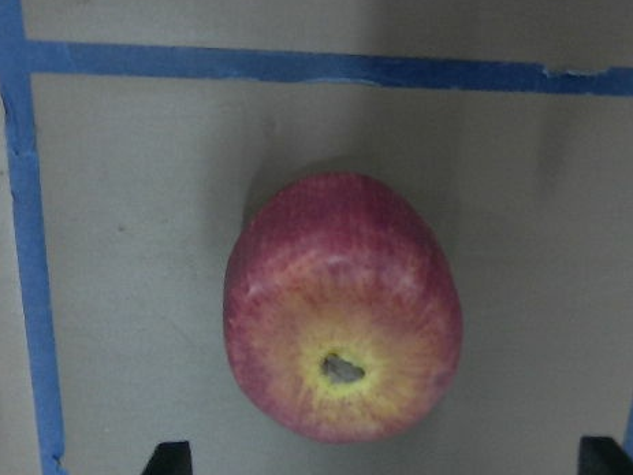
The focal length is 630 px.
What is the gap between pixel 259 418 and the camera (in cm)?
25.2

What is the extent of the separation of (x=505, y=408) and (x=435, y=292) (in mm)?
110

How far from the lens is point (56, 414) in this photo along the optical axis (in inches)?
9.68

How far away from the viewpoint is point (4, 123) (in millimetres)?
207

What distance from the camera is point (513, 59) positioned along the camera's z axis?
20.9 cm

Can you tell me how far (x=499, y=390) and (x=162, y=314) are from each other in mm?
136

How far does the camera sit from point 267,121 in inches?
8.35

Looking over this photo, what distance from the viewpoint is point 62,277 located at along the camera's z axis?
0.744 ft

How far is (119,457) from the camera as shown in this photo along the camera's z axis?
10.02 inches

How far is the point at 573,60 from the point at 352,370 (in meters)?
0.128

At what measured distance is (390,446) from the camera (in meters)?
0.261

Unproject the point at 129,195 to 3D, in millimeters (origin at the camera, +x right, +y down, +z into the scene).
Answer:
(-64, -15, 218)

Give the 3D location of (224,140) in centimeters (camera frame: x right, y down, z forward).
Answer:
(-3.1, -3.3, 21.3)

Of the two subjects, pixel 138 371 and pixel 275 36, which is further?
pixel 138 371

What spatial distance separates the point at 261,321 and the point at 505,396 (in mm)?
131

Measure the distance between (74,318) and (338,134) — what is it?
4.57 inches

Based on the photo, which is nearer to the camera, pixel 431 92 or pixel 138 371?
pixel 431 92

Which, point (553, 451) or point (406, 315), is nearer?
point (406, 315)

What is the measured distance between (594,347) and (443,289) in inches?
4.27

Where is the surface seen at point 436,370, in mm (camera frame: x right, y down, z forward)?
(33, 37, 176)

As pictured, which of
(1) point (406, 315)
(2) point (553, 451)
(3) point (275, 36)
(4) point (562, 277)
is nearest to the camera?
(1) point (406, 315)

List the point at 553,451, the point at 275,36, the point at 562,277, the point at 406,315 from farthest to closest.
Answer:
the point at 553,451, the point at 562,277, the point at 275,36, the point at 406,315

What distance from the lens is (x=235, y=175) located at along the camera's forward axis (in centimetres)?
21.8
